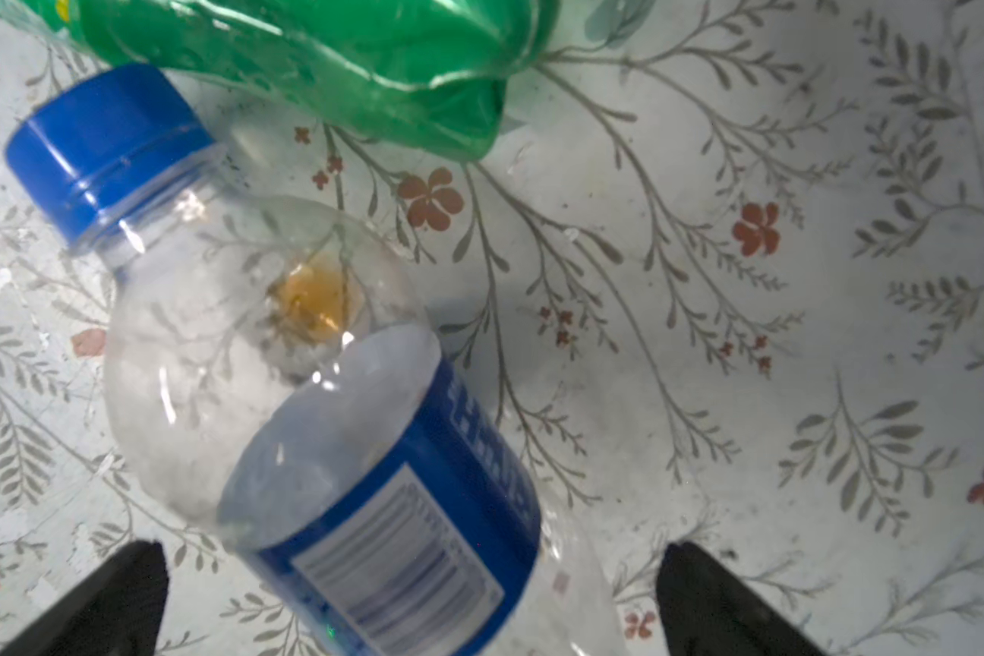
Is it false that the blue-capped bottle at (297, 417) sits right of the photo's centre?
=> Yes
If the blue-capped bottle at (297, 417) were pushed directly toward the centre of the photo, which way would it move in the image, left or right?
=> Right
